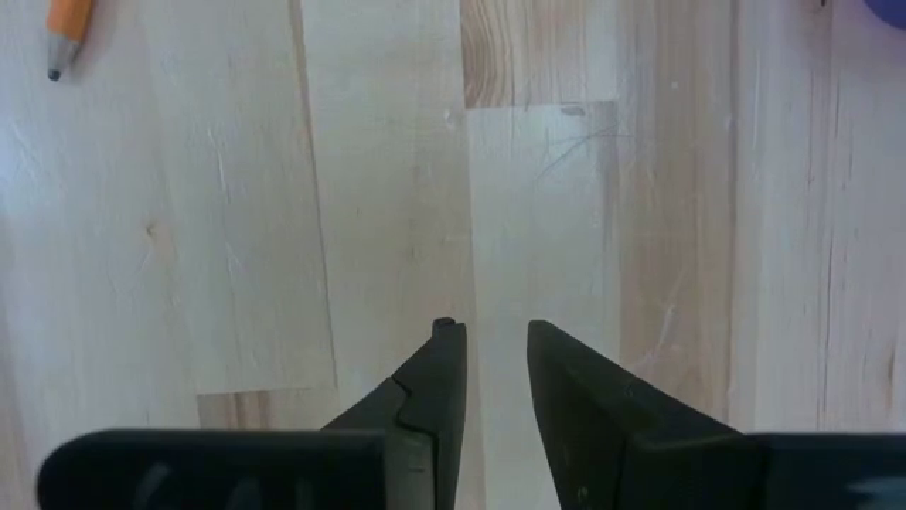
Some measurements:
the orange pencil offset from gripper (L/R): Left: 0.11 metres.
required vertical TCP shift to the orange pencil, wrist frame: Up: 0.07 metres.
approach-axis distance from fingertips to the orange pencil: 0.04 metres.
